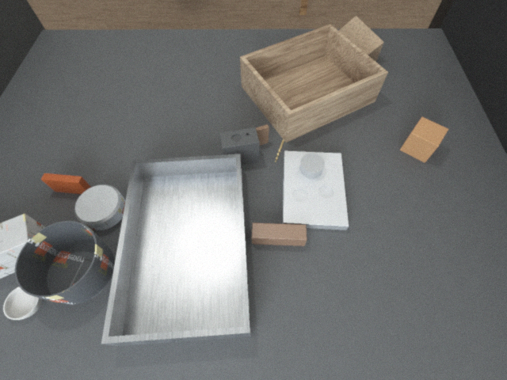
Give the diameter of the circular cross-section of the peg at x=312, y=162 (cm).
4.7
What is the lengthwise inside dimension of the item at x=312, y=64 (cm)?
23.7
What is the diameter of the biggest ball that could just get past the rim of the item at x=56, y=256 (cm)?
11.5
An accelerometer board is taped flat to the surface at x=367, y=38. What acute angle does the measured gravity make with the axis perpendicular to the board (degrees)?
34
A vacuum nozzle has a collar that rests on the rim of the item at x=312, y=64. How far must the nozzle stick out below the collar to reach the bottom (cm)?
7.6
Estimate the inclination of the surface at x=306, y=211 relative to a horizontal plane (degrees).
0
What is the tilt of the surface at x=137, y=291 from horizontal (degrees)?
0
